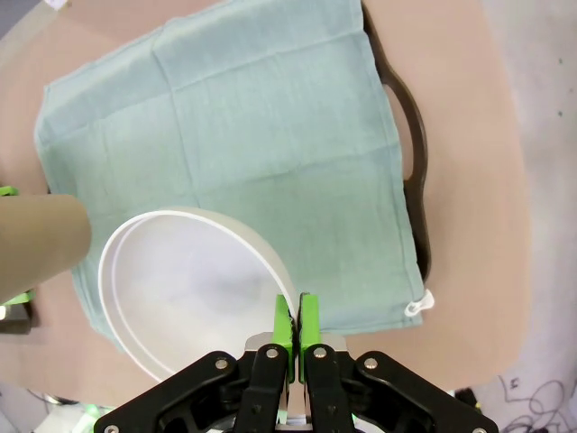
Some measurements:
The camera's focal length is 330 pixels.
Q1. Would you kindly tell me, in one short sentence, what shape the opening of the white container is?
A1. The opening is round.

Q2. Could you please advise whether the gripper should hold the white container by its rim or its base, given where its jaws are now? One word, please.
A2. Rim

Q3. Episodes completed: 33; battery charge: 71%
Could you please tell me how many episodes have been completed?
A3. 33 episodes

Q4. Estimate the real-world distance between the white bowl located at [180, 290] and the mat located at [243, 126].
A4. 6.5 inches.

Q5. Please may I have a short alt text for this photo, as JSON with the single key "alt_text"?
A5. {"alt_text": "A black and green gripper at the edge of a white container, above a pale blue-green cloth on a table."}

Q6. How much distance separates the camera from the white bowl located at [180, 290]?
A6. 7.7 inches.

Q7. whats closer to the camera point [88, 354] or point [399, 386]
A7. Point [399, 386].

